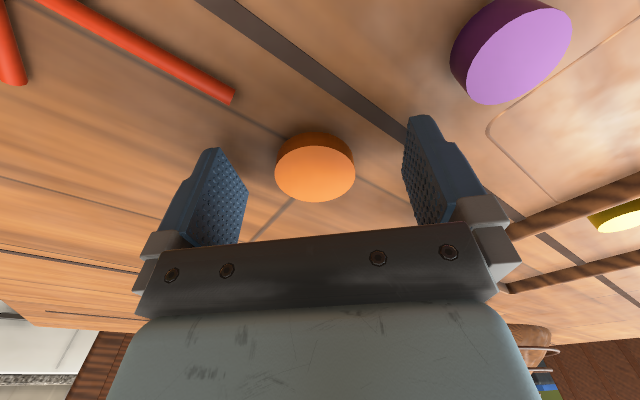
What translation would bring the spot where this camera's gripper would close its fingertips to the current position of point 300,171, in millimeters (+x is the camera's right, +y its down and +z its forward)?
(-9, 6, 5)

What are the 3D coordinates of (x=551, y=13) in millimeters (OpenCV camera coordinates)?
(73, -59, 73)

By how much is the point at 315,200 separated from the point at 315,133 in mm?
47

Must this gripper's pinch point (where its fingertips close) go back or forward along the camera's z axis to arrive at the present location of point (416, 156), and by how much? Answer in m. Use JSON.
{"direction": "back", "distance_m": 0.028}

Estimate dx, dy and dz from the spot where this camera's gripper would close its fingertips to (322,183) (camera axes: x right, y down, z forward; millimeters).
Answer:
(4, 12, 14)

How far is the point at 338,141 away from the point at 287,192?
46 millimetres

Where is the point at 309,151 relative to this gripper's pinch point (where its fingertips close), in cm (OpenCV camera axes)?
(-0.3, -0.4, -0.6)

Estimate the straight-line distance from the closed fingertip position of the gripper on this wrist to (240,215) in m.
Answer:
0.054

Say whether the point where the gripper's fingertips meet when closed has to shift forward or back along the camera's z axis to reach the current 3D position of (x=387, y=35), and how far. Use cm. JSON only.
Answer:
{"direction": "back", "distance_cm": 3.7}

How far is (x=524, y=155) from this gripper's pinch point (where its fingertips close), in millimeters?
129

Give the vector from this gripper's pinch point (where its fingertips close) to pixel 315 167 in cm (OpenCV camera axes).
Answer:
(0.0, 0.4, 0.3)

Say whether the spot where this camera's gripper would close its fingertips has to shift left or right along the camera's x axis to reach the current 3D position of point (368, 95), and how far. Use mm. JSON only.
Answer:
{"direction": "right", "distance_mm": 25}

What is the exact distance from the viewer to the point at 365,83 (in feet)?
0.352

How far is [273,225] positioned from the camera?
0.667ft

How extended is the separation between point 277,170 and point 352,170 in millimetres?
43

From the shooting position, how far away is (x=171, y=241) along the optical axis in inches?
3.38

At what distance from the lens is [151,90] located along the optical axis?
0.357 ft

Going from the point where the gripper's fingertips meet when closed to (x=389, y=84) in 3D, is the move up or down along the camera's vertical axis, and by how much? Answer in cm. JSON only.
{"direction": "up", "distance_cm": 3.1}

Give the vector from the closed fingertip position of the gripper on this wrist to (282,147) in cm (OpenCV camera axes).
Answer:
(-1.9, -0.8, 0.3)

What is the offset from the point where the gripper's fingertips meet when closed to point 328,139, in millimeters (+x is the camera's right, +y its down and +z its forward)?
(7, -10, -4)
